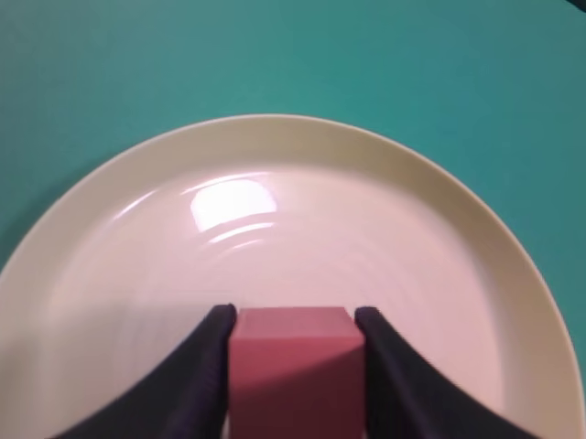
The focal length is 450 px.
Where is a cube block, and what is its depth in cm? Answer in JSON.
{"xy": [296, 367], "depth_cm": 9.4}
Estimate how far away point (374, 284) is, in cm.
17.5
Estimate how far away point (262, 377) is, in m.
0.09
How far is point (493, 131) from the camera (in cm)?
23.8
